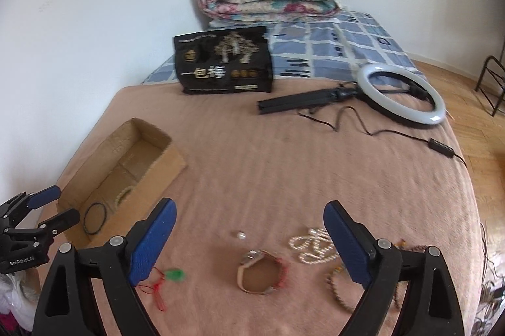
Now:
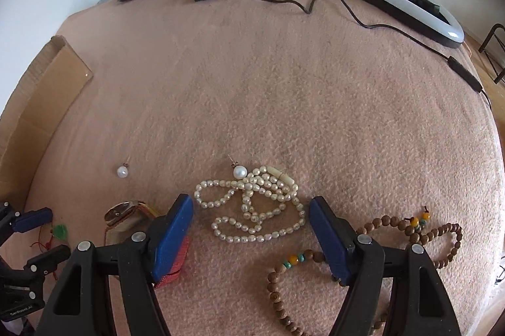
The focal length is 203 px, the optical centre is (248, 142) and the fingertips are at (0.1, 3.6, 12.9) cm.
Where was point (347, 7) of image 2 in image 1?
[360, 121]
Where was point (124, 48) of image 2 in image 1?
[210, 145]
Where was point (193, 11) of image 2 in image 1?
[260, 124]
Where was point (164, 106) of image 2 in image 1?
[262, 198]
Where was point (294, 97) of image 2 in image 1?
[333, 193]
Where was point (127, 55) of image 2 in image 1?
[218, 154]
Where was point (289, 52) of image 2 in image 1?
[328, 164]
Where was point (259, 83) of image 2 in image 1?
[315, 185]
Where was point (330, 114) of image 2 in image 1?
[351, 200]
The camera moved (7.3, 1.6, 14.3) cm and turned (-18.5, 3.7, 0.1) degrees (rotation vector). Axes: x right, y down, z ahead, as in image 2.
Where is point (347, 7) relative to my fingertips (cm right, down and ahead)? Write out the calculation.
Match in image 1: (360, 121)
Lens distortion: too large to triangulate
Depth ~ 18.9 cm
Right of the camera ~ 12.4 cm
Down from the camera ~ -16.9 cm
From the fingertips = (right, down, depth) - fingertips = (12.4, -16.9, 18.9) - (0.1, 3.6, 12.9) = (12.3, -20.5, 6.0) cm
Between the fingers? no
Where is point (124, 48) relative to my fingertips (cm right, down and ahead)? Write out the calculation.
Match in image 1: (210, 145)
Lens distortion: too large to triangulate
Depth ~ 21.2 cm
Right of the camera ~ -16.5 cm
Down from the camera ~ -12.5 cm
From the fingertips = (right, down, depth) - fingertips = (-16.5, -12.5, 21.2) - (0.1, 3.6, 12.9) = (-16.6, -16.1, 8.3) cm
Between the fingers? no
